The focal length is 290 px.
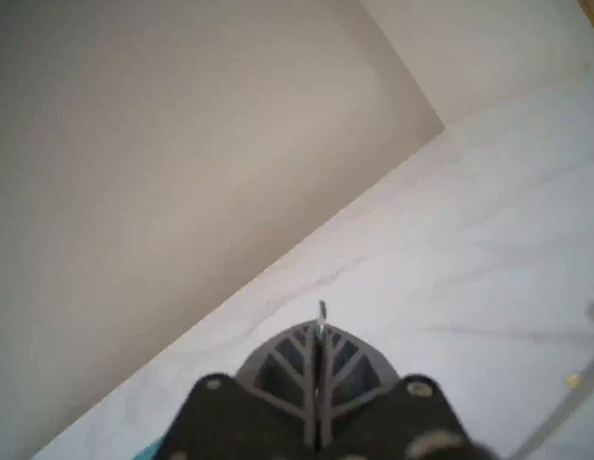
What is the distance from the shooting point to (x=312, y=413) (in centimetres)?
6.9

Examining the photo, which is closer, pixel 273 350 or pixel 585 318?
pixel 273 350

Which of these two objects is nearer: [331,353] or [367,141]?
[331,353]

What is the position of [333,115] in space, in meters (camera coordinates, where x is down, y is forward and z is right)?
(-0.356, 0.898, 0.111)

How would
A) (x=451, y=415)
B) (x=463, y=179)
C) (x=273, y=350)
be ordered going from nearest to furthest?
(x=451, y=415) < (x=273, y=350) < (x=463, y=179)

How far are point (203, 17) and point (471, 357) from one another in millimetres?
1047

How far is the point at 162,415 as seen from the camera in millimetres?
387

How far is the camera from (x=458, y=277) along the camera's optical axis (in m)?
0.224

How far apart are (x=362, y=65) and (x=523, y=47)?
483 millimetres

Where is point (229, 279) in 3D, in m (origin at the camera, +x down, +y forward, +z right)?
(0.151, 0.909, -0.212)

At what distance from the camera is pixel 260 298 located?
0.585 metres

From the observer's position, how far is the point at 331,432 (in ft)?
0.202

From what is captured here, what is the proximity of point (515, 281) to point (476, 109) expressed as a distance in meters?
0.793

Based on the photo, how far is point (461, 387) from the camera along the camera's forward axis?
140mm

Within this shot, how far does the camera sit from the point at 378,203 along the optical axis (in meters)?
0.615

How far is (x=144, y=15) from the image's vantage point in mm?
796

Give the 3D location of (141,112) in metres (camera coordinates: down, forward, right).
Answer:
(-0.341, 0.830, -0.453)

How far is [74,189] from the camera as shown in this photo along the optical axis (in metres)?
0.825

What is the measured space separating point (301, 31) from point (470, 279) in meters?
0.924

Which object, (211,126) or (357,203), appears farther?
(211,126)

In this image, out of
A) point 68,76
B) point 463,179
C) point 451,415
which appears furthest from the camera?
point 68,76

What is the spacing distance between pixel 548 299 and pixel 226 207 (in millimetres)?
834

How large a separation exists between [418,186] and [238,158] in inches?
21.67
